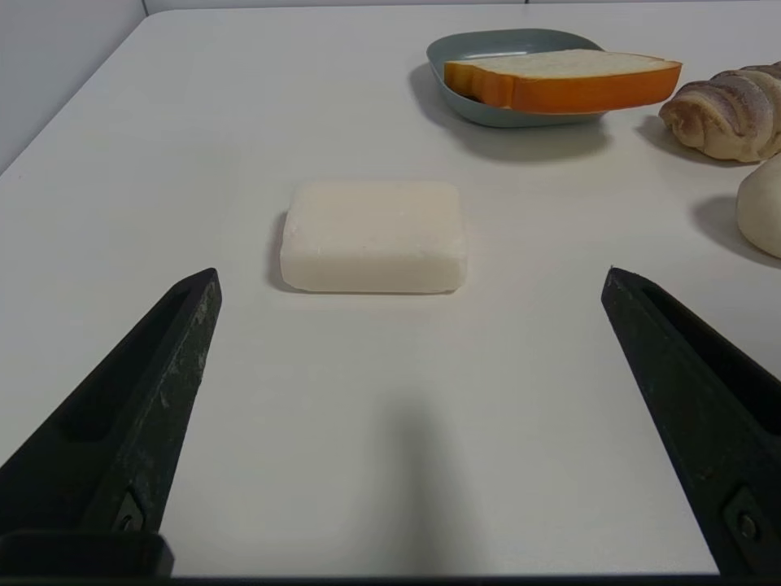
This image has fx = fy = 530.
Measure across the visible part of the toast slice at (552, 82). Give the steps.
Actual size ≈ 14.4 cm
Opposite edges: (447, 82), (677, 82)
Size in the image = 677 - 447 = 230 px
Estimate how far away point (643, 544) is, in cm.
16.5
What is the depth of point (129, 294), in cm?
25.2
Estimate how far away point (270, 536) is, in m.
0.17
